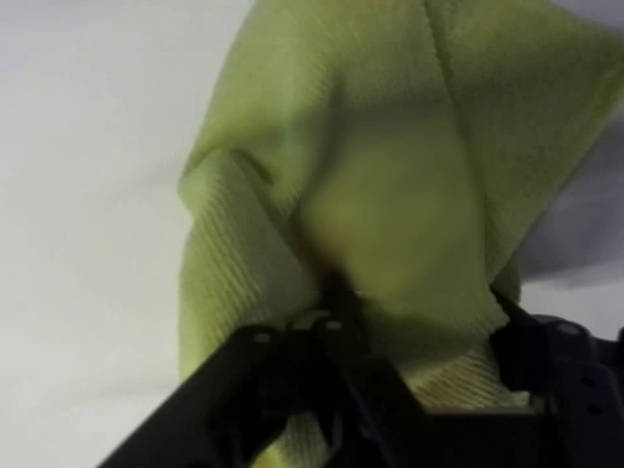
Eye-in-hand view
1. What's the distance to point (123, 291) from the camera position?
7.7 inches
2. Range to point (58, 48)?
6.5 inches
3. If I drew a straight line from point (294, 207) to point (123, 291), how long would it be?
3.7 inches
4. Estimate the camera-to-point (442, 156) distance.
5.6 inches
